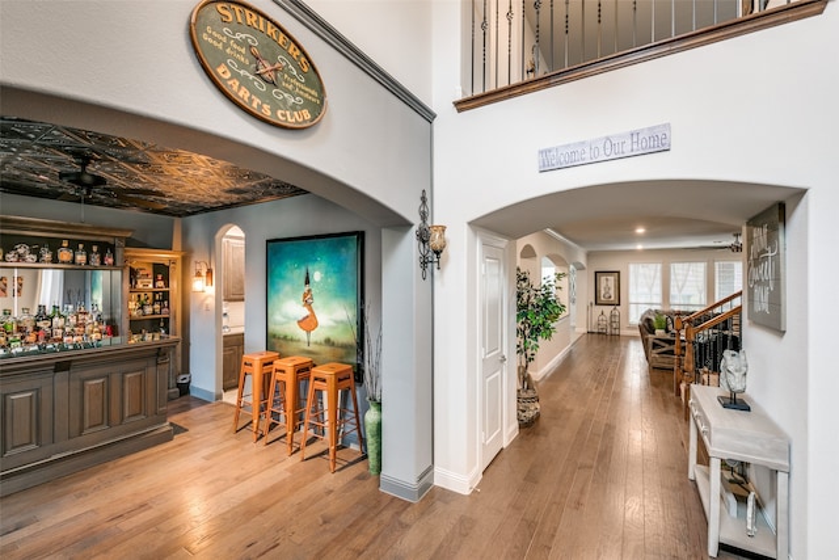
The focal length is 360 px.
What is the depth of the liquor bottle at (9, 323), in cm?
360.5
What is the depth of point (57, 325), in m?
3.891
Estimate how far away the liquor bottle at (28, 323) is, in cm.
370.7
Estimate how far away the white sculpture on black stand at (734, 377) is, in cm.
230.9
